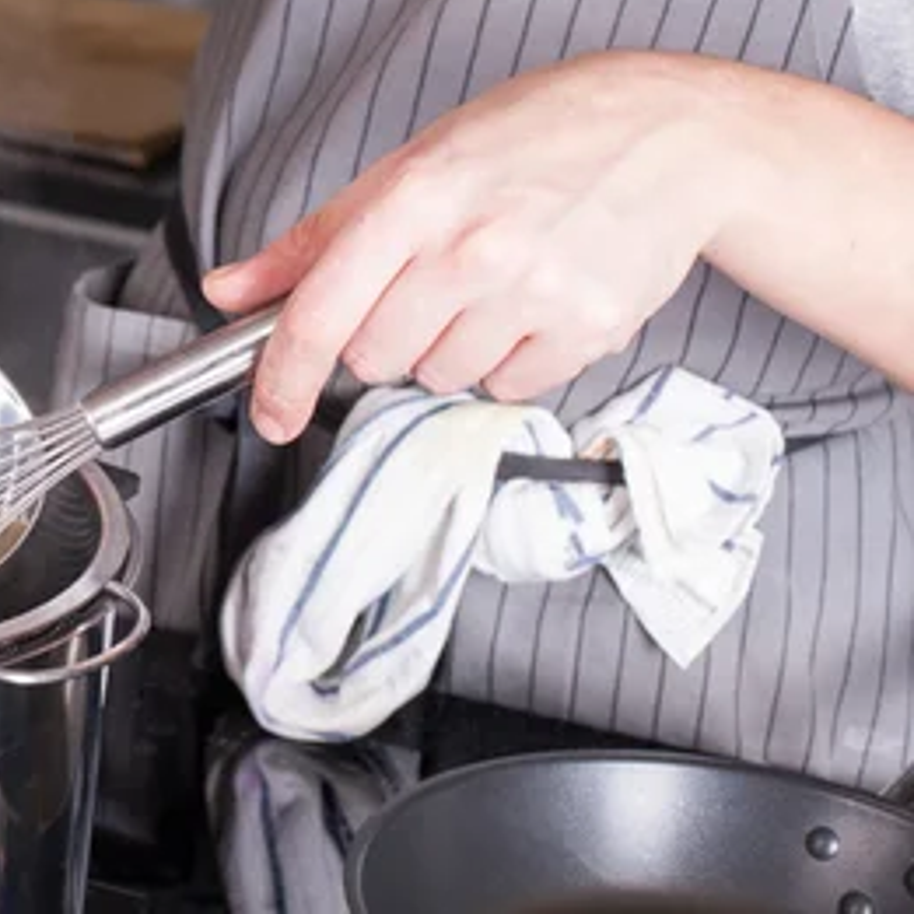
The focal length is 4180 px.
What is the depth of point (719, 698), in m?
1.416
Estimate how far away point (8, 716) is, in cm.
111.6
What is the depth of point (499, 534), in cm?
137.4
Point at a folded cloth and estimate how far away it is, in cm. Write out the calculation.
Position in the image: (453, 516)
Edge pixels: (222, 628), (782, 446)
Span in the image = sqrt((782 - 222)**2 + (628 - 446)**2) = 589 px
Physical span ~ 19.3 cm
Depth = focal length * physical span / span in the image = 4180 * 19.3 / 589 = 137.0 cm
